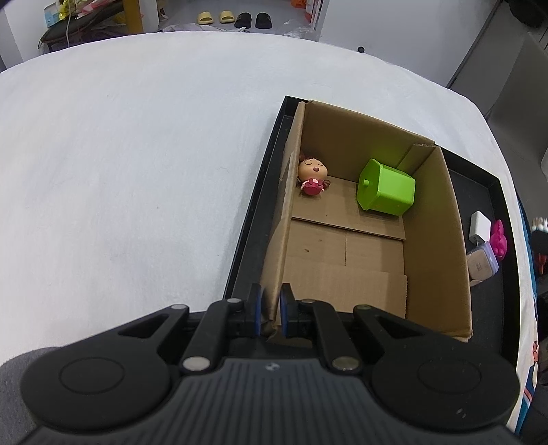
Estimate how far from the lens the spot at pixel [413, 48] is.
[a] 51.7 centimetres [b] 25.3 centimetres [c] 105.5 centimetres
c
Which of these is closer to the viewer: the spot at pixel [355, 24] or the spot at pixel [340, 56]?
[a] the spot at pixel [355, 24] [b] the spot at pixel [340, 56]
b
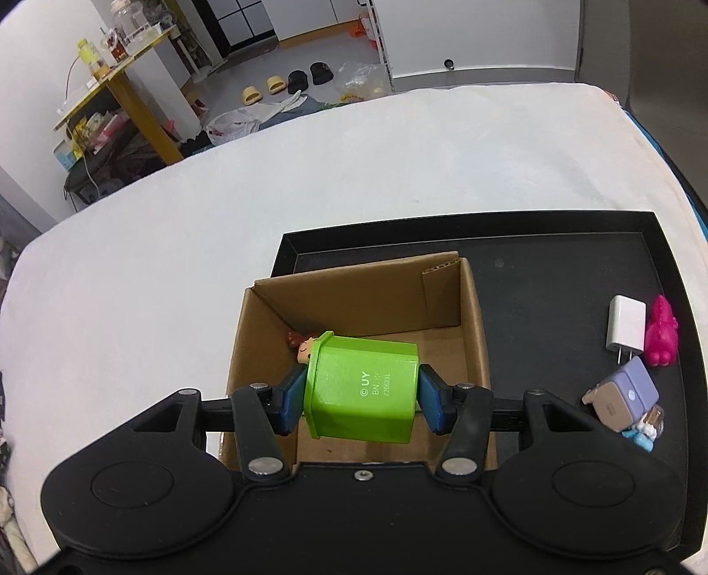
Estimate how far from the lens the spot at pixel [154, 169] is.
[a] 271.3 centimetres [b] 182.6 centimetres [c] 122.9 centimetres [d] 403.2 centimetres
c
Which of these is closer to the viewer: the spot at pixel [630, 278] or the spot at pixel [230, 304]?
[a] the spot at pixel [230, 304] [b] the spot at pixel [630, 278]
b
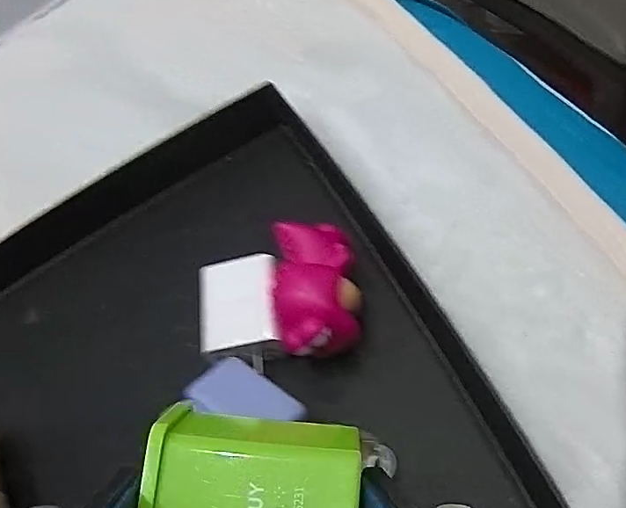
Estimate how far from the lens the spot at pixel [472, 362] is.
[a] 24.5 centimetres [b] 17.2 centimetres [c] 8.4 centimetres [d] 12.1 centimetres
a
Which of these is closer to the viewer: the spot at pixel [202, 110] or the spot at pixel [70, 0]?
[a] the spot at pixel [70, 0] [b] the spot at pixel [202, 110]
b
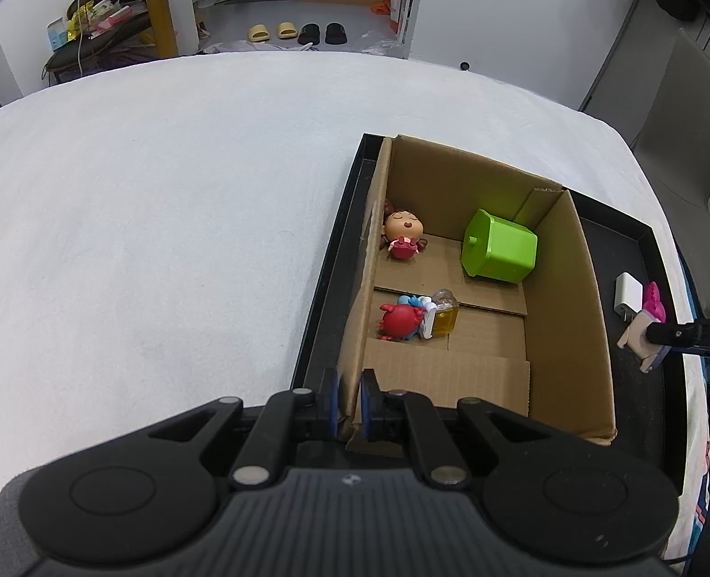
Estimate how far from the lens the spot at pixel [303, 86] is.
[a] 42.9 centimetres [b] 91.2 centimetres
a
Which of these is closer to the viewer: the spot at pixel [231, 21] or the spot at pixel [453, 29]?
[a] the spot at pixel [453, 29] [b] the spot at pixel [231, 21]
a
